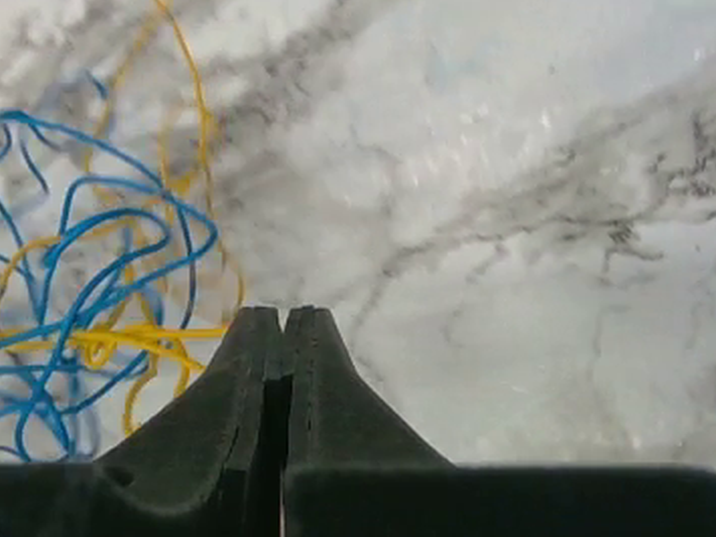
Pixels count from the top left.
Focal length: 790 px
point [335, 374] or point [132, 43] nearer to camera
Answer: point [335, 374]
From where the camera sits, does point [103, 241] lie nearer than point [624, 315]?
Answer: No.
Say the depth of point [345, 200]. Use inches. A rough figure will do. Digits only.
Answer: 10
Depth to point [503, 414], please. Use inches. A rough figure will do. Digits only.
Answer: 9
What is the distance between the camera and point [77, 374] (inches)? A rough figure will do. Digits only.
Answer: 13
